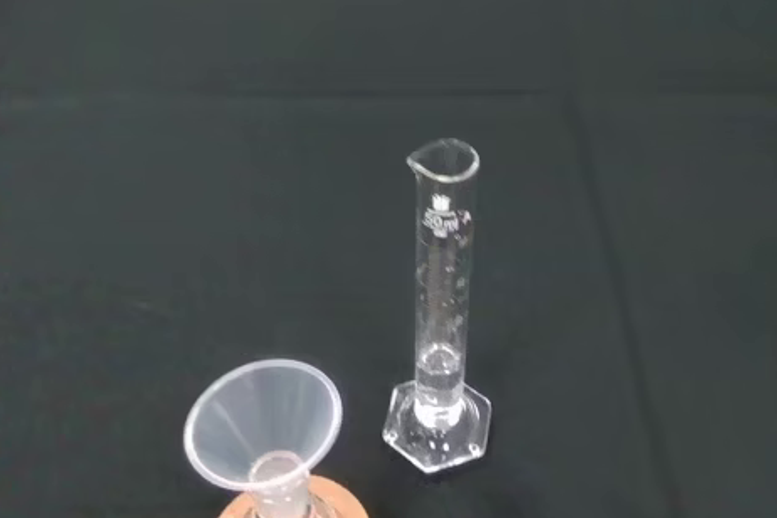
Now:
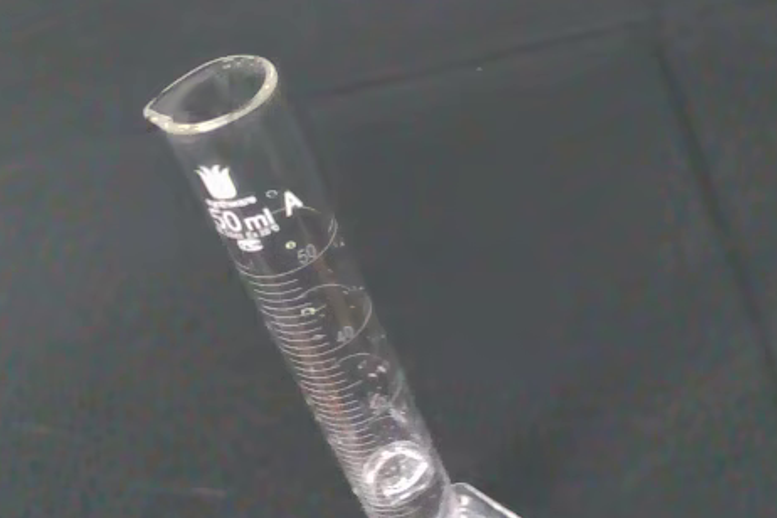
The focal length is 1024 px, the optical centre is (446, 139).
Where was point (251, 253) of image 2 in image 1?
[439, 237]
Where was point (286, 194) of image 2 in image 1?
[466, 213]
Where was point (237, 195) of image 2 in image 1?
[447, 210]
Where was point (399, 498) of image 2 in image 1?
[441, 372]
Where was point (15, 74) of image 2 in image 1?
[58, 16]
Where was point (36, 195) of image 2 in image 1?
[102, 128]
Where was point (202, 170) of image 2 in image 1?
[435, 196]
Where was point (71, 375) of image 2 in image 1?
[161, 270]
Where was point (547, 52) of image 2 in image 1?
[497, 97]
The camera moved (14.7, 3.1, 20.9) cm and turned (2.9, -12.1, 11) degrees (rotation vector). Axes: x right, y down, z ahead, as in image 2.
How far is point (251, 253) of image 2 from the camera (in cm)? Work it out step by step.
Match in image 1: (439, 237)
Lens distortion: small
With the camera's turn undone = (439, 237) rotated by (-2.9, 12.1, -11) degrees = (682, 271)
Disparity in x = 682 - 251 = 431 px
Pixels from centre = 682 - 446 = 236 px
Depth = (focal length * move right - pixels from centre * move ahead) / disparity = (1024 * 14.7 - 236 * 20.9) / 431 = (15052.8 - 4932.4) / 431 = 10120.4 / 431 = 23.5 cm
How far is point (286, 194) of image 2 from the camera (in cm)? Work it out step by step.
Match in image 1: (466, 213)
Lens distortion: small
With the camera's turn undone = (466, 213) rotated by (-2.9, 12.1, -11) degrees = (705, 241)
Disparity in x = 705 - 286 = 419 px
Pixels from centre = 705 - 446 = 259 px
Depth = (focal length * move right - pixels from centre * move ahead) / disparity = (1024 * 14.7 - 259 * 20.9) / 419 = (15052.8 - 5413.1) / 419 = 9639.7 / 419 = 23.0 cm
